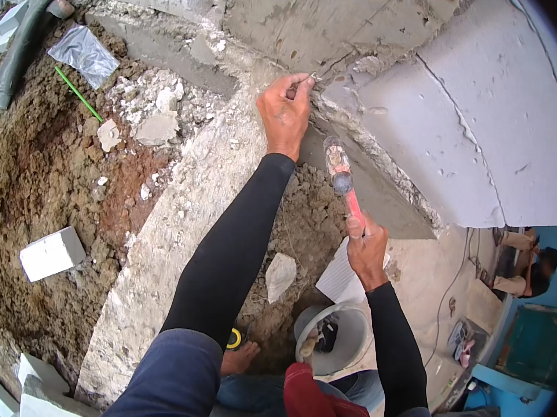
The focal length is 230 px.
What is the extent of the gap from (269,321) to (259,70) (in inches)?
25.00

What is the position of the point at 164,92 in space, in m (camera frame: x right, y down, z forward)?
(-0.259, -0.278, 0.430)

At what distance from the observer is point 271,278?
1.671 feet

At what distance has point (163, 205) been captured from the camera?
331mm

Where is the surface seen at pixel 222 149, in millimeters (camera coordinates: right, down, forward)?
(-93, -100, 363)

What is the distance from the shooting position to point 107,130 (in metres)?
0.44

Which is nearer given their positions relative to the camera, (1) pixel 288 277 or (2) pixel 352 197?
(2) pixel 352 197

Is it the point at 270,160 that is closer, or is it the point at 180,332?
the point at 180,332

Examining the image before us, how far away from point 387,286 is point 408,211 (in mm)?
250

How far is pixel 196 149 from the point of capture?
0.34m

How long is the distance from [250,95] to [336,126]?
17.4 cm

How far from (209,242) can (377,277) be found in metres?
0.29

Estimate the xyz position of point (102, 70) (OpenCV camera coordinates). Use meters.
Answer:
(-0.422, -0.355, 0.348)

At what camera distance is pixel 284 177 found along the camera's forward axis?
1.080 ft

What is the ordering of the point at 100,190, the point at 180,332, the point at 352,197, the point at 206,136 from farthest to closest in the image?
the point at 100,190 → the point at 206,136 → the point at 352,197 → the point at 180,332

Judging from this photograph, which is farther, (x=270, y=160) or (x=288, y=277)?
(x=288, y=277)

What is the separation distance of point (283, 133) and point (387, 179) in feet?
0.95

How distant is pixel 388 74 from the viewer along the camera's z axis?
0.26 metres

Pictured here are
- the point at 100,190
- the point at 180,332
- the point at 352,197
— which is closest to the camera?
the point at 180,332

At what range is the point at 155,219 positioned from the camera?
0.33 metres

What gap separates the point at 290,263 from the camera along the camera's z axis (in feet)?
1.75

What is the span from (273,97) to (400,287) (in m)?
1.05

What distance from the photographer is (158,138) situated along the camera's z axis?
44.1 centimetres
